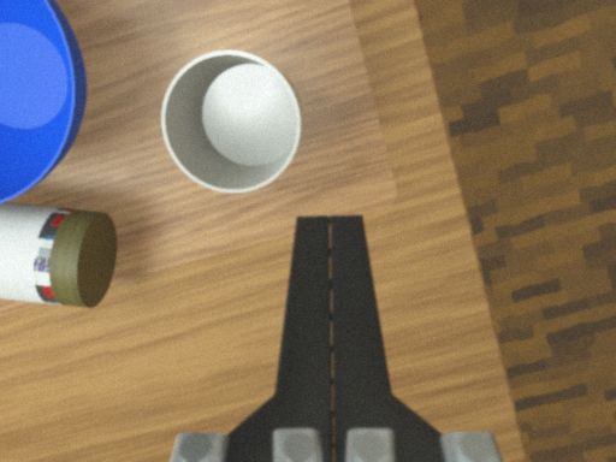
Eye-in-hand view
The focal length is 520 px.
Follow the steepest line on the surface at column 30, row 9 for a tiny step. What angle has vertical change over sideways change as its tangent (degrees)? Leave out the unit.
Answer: 51
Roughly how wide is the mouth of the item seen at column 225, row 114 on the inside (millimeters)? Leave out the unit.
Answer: 61
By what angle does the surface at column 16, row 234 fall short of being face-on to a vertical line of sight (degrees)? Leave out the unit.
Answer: 40
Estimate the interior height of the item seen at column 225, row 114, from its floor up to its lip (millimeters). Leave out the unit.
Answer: 70
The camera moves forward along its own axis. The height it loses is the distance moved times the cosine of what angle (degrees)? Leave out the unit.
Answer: 16
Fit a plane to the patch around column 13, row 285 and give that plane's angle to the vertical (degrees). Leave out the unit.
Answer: 68
